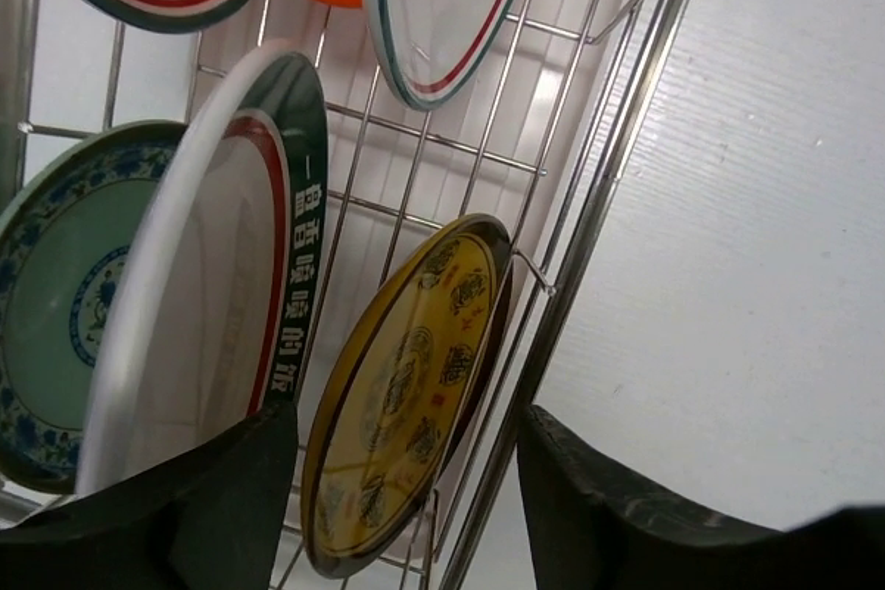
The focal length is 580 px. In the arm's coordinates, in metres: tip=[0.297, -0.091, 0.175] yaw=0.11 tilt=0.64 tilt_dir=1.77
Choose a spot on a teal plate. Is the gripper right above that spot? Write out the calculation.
Teal plate: pixel (50, 261)
Going straight down, the gripper lands at: (428, 337)
Error right in the picture ≈ -0.125 m
Error up in the picture ≈ 0.035 m
Picture right, in the arm's axes = (cos(yaw), sin(yaw)) = (cos(0.11), sin(0.11)) = (0.994, 0.110)
Picture up, in the arm's axes = (-sin(yaw), cos(yaw)) = (-0.110, 0.994)
Move = error right × picture right + error up × picture up = -0.125 × (0.994, 0.110) + 0.035 × (-0.110, 0.994) = (-0.128, 0.021) m
Goal = tip + move = (0.297, -0.091) + (-0.128, 0.021) = (0.169, -0.070) m
Length of the move = √((-0.128)² + 0.021²) = 0.130 m
Lined up (within 0.02 m)? 0.130 ≥ 0.02, so no
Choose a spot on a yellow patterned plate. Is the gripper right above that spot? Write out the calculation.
Yellow patterned plate: pixel (392, 400)
Going straight down, the gripper lands at: (428, 337)
Error right in the picture ≈ -0.014 m
Error up in the picture ≈ -0.024 m
Picture right, in the arm's axes = (cos(yaw), sin(yaw)) = (cos(0.11), sin(0.11)) = (0.994, 0.110)
Picture up, in the arm's axes = (-sin(yaw), cos(yaw)) = (-0.110, 0.994)
Move = error right × picture right + error up × picture up = -0.014 × (0.994, 0.110) + (-0.024) × (-0.110, 0.994) = (-0.011, -0.025) m
Goal = tip + move = (0.297, -0.091) + (-0.011, -0.025) = (0.286, -0.116) m
Length of the move = √((-0.011)² + (-0.025)²) = 0.027 m
Lined up (within 0.02 m)? 0.027 ≥ 0.02, so no
